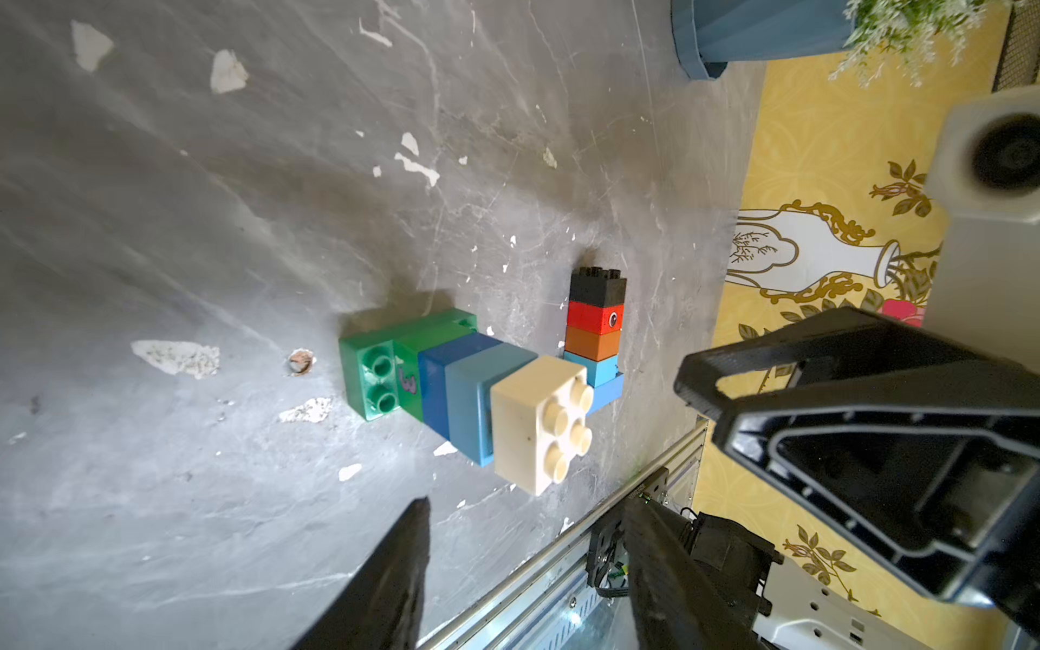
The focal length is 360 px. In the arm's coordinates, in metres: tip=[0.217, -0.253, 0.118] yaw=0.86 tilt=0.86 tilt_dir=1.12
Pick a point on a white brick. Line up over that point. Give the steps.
White brick: pixel (540, 421)
Going straight down, the gripper lands at: (360, 401)
Gap right in the picture ≈ 0.020 m
Gap up in the picture ≈ 0.016 m, after correcting for the viewing angle (in raw pixels, the point is below the landing spot)
Picture right, in the arm's axes = (cos(yaw), sin(yaw)) = (cos(0.86), sin(0.86)) = (0.652, 0.758)
Picture up, in the arm's axes = (-sin(yaw), cos(yaw)) = (-0.758, 0.652)
Move = gap right × picture right + gap up × picture up = 0.020 × (0.652, 0.758) + 0.016 × (-0.758, 0.652) = (0.001, 0.026) m
New position = tip + move = (0.217, -0.253) + (0.001, 0.026) = (0.218, -0.227) m
Length of the move = √(0.001² + 0.026²) = 0.026 m
Already lined up (within 0.02 m)? 0.026 ≥ 0.02, so no
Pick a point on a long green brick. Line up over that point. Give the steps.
Long green brick: pixel (366, 372)
Going straight down, the gripper lands at: (360, 401)
Gap right in the picture ≈ 0.004 m
Gap up in the picture ≈ 0.012 m
Picture right, in the arm's axes = (cos(yaw), sin(yaw)) = (cos(0.86), sin(0.86)) = (0.652, 0.758)
Picture up, in the arm's axes = (-sin(yaw), cos(yaw)) = (-0.758, 0.652)
Move = gap right × picture right + gap up × picture up = 0.004 × (0.652, 0.758) + 0.012 × (-0.758, 0.652) = (-0.006, 0.011) m
New position = tip + move = (0.217, -0.253) + (-0.006, 0.011) = (0.211, -0.242) m
Length of the move = √((-0.006)² + 0.011²) = 0.013 m
Already lined up (within 0.02 m)? 0.013 < 0.02, so yes
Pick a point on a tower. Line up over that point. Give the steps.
Tower: pixel (472, 394)
Going straight down, the gripper lands at: (360, 401)
Gap right in the picture ≈ 0.015 m
Gap up in the picture ≈ 0.017 m
Picture right, in the arm's axes = (cos(yaw), sin(yaw)) = (cos(0.86), sin(0.86)) = (0.652, 0.758)
Picture up, in the arm's axes = (-sin(yaw), cos(yaw)) = (-0.758, 0.652)
Move = gap right × picture right + gap up × picture up = 0.015 × (0.652, 0.758) + 0.017 × (-0.758, 0.652) = (-0.003, 0.022) m
New position = tip + move = (0.217, -0.253) + (-0.003, 0.022) = (0.214, -0.231) m
Length of the move = √((-0.003)² + 0.022²) = 0.022 m
Already lined up (within 0.02 m)? 0.022 ≥ 0.02, so no
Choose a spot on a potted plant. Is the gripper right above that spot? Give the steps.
Potted plant: pixel (732, 33)
Going straight down, the gripper lands at: (360, 401)
Gap right in the picture ≈ 0.336 m
Gap up in the picture ≈ 0.209 m
Picture right, in the arm's axes = (cos(yaw), sin(yaw)) = (cos(0.86), sin(0.86)) = (0.652, 0.758)
Picture up, in the arm's axes = (-sin(yaw), cos(yaw)) = (-0.758, 0.652)
Move = gap right × picture right + gap up × picture up = 0.336 × (0.652, 0.758) + 0.209 × (-0.758, 0.652) = (0.061, 0.391) m
New position = tip + move = (0.217, -0.253) + (0.061, 0.391) = (0.278, 0.138) m
Length of the move = √(0.061² + 0.391²) = 0.396 m
Lined up (within 0.02 m)? 0.396 ≥ 0.02, so no
